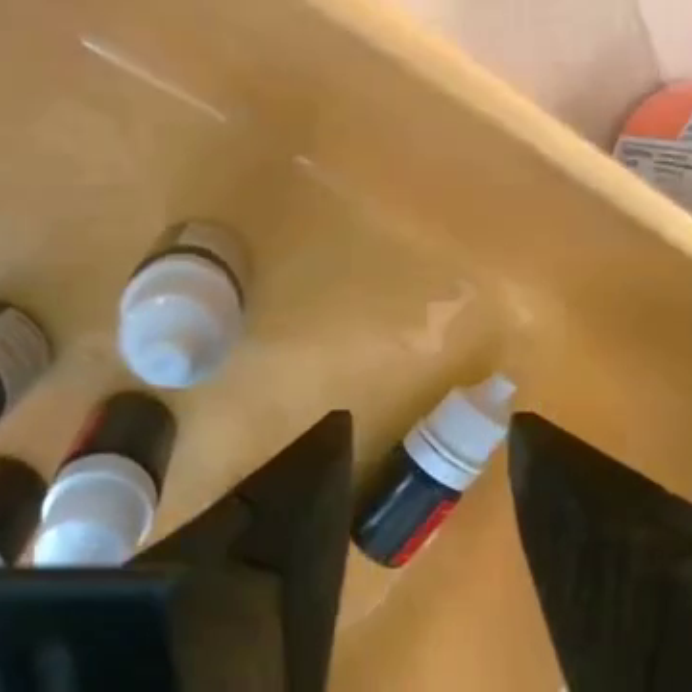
Prompt: Is it the white cap at 450,443 or the little bottle at 100,502 that is closer to the gripper's fingertips?
Response: the white cap

Prompt: With respect to the white cap at 450,443, is the white-capped bottle at 181,304 on the right or the left as seen in the photo?
Response: left

Prompt: So to get the white cap at 450,443 to the white-capped bottle at 181,304, are we moving it closer to the camera or farther from the camera?
Response: closer

Prompt: Please state whether the white-capped bottle at 181,304 is down or up from the little bottle at 100,502 in the image frame.
Response: up

